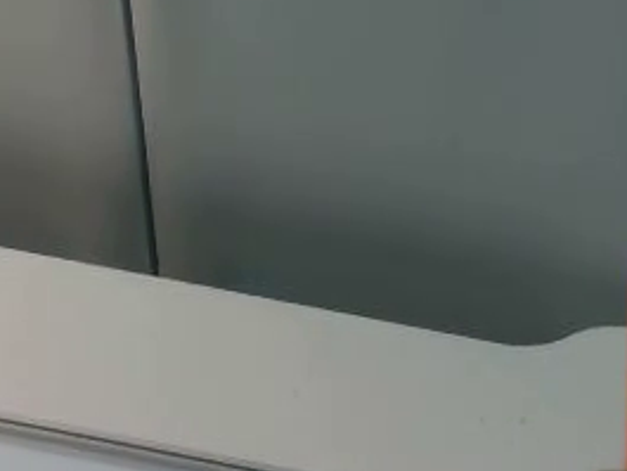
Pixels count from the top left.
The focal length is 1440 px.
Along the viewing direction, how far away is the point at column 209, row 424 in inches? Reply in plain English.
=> 27.8 inches from the camera.
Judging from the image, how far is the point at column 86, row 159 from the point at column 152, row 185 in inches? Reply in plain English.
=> About 1.6 inches.
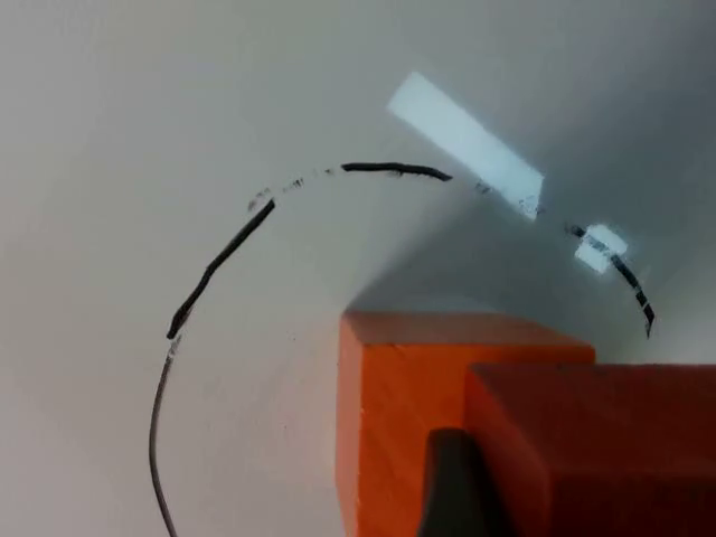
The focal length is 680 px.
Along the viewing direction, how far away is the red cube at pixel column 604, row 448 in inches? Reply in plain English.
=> 3.3 inches from the camera.
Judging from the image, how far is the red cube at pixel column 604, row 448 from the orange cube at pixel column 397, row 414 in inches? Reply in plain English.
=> About 2.2 inches.
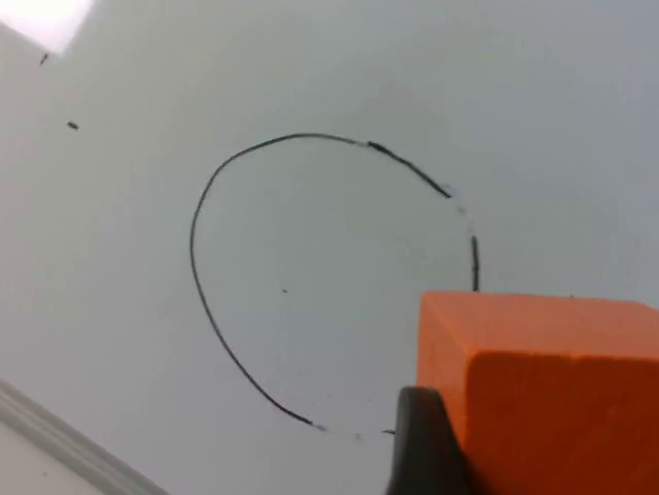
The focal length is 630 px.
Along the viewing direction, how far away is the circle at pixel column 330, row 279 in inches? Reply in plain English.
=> 11.6 inches from the camera.
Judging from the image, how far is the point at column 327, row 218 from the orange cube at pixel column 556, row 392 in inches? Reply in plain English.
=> About 8.4 inches.
